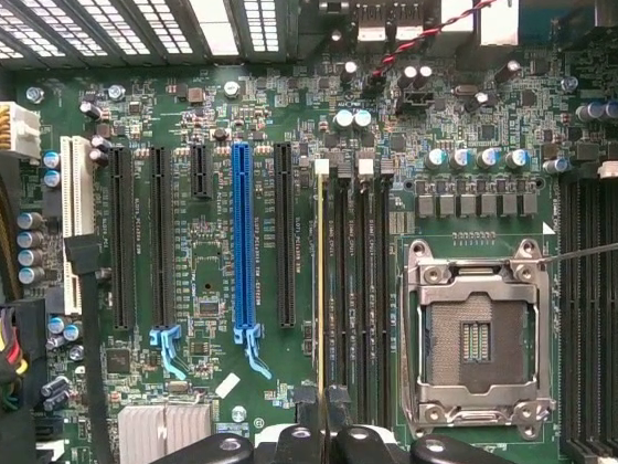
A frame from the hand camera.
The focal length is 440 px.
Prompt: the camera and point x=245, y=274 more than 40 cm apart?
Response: No.

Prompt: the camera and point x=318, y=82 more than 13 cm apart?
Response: Yes.

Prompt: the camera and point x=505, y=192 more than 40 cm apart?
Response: No.

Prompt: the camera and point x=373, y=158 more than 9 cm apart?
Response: Yes.

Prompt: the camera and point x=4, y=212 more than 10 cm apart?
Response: Yes.

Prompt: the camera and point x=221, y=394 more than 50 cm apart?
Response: No.

